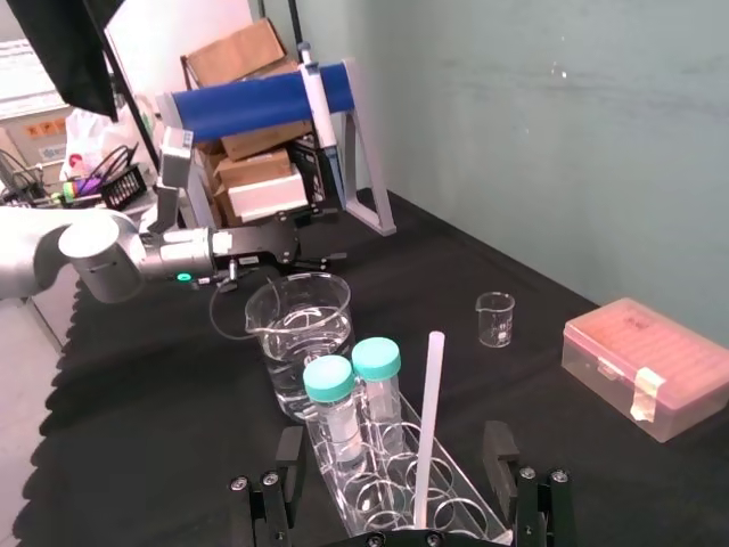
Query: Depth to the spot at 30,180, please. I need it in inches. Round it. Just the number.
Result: 57
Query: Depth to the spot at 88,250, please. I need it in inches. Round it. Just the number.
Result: 18
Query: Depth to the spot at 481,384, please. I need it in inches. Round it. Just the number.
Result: 18
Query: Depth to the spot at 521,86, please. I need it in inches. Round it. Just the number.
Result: 35
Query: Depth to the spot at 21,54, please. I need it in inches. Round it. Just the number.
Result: 85
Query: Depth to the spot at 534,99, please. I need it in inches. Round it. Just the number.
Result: 34
